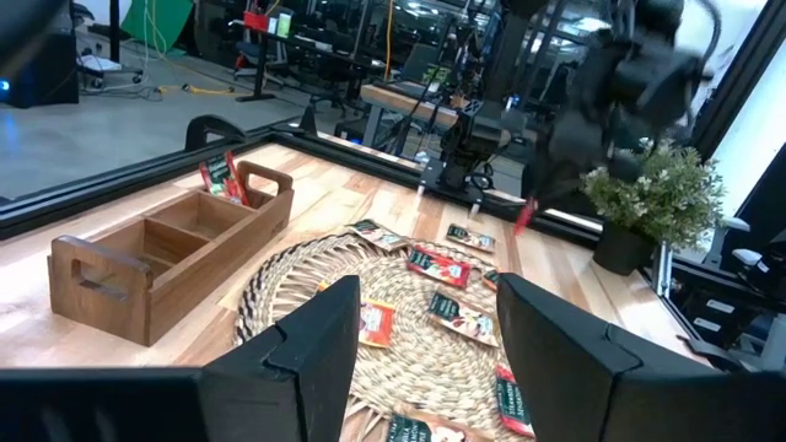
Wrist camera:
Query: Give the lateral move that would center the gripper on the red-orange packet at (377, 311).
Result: It comes to 0.028 m left.
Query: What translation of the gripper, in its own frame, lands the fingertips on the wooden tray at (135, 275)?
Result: In the end effector's own frame, reaching the wooden tray at (135, 275) takes a move of 0.178 m left, 0.063 m down and 0.131 m forward.
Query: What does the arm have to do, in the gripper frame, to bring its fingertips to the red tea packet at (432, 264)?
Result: The fingertips will meet the red tea packet at (432, 264) after a gripper-frame move of 0.034 m right, 0.158 m down and 0.345 m forward.
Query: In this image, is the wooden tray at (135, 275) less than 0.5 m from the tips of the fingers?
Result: Yes
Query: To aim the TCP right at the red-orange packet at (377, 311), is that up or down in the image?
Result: Go down to aim at the red-orange packet at (377, 311).
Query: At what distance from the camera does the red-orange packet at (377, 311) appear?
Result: 0.374 m from the camera.
